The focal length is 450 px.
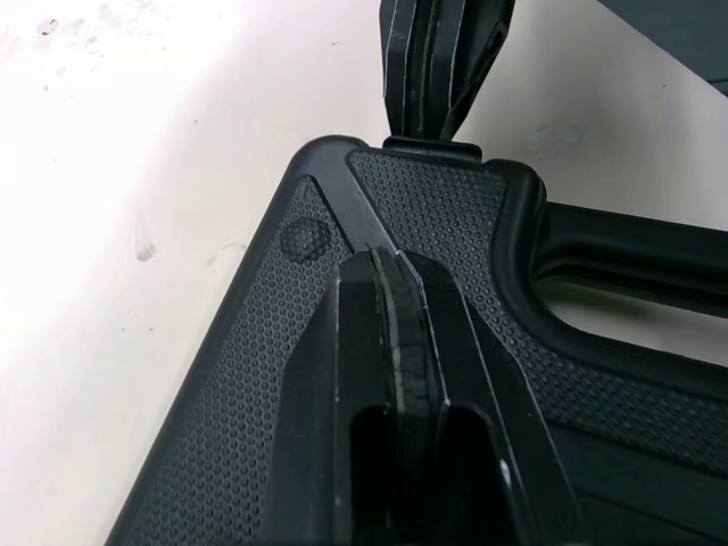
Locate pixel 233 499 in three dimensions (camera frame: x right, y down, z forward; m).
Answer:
(-0.027, 0.046, 0.090)

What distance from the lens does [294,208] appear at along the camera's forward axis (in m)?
0.12

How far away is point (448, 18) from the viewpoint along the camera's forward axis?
0.12 metres

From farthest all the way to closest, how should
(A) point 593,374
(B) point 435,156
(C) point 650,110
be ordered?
(C) point 650,110 → (B) point 435,156 → (A) point 593,374

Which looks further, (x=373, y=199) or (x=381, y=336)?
(x=373, y=199)

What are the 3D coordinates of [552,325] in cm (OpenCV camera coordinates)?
(4.0, 1.2, 9.7)

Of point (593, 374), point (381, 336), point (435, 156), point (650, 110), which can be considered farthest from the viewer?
point (650, 110)

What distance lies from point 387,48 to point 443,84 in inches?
0.70

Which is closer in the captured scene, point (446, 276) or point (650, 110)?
point (446, 276)

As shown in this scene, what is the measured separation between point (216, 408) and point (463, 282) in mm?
62

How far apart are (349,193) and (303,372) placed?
62 mm

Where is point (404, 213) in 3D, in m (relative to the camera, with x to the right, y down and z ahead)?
(0.009, -0.014, 0.106)

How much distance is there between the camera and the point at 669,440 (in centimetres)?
8.2

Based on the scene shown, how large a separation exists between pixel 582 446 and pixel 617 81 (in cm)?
18.5

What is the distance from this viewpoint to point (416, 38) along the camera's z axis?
0.384ft

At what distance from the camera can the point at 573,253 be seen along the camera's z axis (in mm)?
123

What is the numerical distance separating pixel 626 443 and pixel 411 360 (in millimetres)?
51

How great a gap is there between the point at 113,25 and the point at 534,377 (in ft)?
1.24

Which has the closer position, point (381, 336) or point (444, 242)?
point (381, 336)

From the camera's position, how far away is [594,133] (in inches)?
7.55

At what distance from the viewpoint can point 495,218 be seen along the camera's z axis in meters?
0.11

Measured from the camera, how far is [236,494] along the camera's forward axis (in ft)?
0.30

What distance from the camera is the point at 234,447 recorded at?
0.313ft
